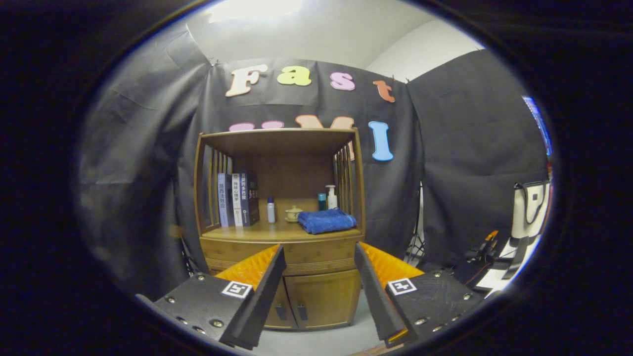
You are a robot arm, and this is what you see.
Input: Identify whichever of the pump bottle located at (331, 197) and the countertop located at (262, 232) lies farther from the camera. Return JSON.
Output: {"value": "pump bottle"}
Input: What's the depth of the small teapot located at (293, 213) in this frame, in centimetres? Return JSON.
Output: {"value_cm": 68.1}
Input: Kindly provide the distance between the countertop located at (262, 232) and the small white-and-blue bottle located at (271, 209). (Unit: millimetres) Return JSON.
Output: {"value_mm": 181}
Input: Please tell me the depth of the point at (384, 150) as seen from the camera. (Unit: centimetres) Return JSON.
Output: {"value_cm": 96.7}
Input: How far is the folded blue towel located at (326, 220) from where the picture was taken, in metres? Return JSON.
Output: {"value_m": 0.510}
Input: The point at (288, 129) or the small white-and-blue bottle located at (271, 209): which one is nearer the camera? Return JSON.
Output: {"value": "point at (288, 129)"}
